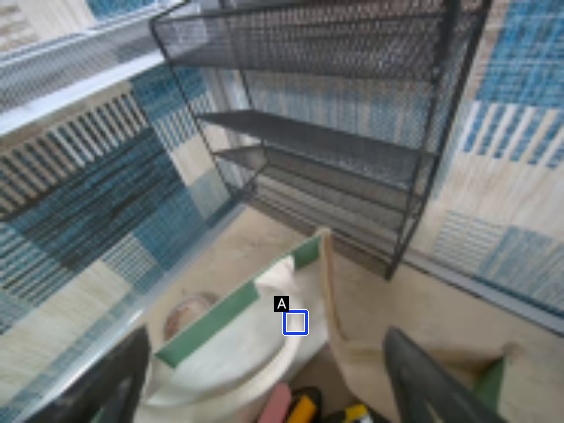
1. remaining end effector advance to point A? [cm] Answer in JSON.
{"value_cm": 9.4}
